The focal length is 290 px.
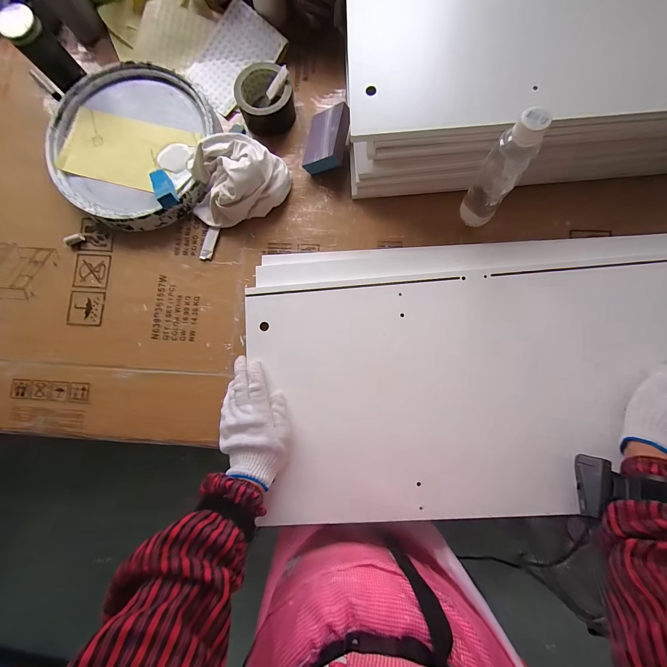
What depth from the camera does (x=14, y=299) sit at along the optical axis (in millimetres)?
501

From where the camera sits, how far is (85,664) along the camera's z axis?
0.652ft

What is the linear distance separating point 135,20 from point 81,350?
1.944 ft

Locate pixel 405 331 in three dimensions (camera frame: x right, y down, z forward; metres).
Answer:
(0.110, -0.003, 0.445)

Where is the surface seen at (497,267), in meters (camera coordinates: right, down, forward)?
(0.253, -0.102, 0.453)

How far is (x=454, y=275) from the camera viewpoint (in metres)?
0.45

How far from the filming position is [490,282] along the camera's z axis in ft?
1.45

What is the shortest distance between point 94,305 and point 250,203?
31.9 cm

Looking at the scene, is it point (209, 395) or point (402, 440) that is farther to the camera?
point (209, 395)

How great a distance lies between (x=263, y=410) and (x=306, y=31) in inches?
25.85

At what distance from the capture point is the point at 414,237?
1.656 feet

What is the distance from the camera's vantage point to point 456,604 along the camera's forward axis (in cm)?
36.0

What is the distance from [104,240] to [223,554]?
1.750 ft

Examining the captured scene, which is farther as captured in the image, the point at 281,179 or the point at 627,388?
the point at 281,179

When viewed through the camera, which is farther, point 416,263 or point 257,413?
point 416,263

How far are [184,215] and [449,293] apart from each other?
46.0cm

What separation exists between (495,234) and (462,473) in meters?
0.38

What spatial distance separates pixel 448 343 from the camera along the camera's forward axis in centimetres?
43.9

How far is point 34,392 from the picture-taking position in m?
0.48

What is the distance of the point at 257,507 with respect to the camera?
348mm

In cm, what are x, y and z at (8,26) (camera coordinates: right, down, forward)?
(-47.7, -45.0, 42.9)
